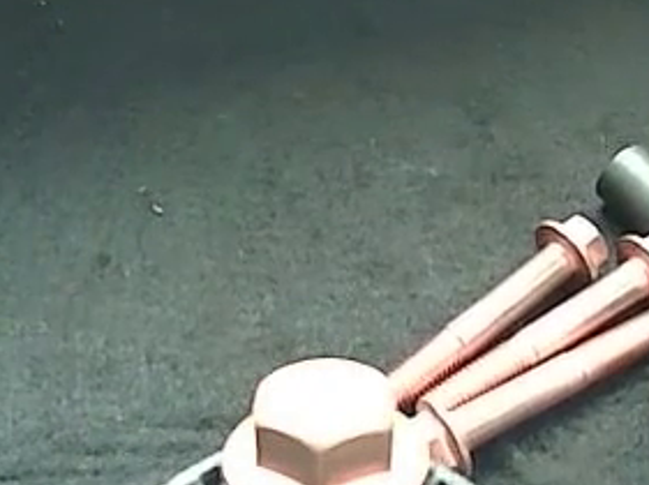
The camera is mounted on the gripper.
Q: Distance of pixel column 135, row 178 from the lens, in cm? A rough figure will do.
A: About 29 cm from the camera.
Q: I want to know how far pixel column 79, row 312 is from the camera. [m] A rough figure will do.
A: It's 0.26 m away.
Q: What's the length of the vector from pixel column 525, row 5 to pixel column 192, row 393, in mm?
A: Just about 175 mm.
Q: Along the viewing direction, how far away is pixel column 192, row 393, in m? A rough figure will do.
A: Roughly 0.25 m from the viewpoint.
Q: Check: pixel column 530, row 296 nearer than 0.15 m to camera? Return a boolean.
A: False
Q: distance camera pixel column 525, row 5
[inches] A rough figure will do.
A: 13 in from the camera.
